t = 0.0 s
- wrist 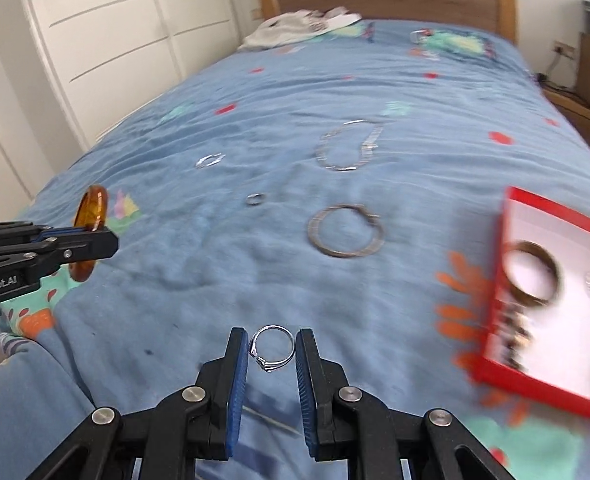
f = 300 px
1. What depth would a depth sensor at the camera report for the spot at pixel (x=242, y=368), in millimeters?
About 93 millimetres
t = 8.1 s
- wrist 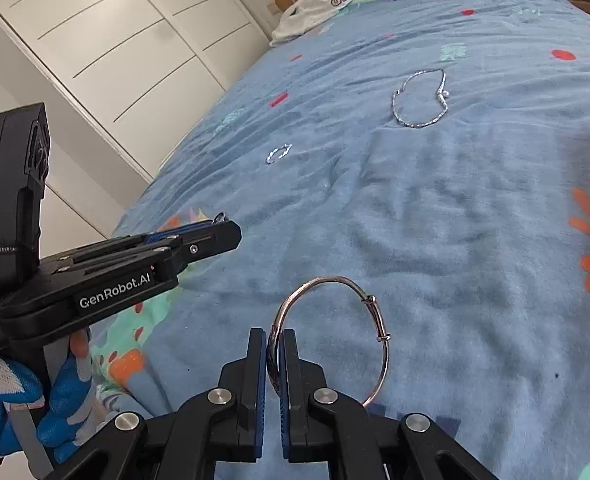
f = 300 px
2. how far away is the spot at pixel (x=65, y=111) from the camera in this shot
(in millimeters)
About 905 millimetres
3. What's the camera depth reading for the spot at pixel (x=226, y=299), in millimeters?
About 285 millimetres
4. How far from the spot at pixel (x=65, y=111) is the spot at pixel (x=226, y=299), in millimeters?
About 1258 millimetres
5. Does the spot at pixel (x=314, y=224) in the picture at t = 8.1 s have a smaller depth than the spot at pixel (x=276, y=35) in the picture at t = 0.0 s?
Yep
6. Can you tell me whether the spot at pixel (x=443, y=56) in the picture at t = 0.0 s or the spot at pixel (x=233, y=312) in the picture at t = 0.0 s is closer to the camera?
The spot at pixel (x=233, y=312) in the picture at t = 0.0 s
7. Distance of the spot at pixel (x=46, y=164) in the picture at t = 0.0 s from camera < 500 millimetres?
Nope
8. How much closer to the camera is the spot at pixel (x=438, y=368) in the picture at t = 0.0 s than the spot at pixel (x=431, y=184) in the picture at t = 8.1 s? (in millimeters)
46 millimetres
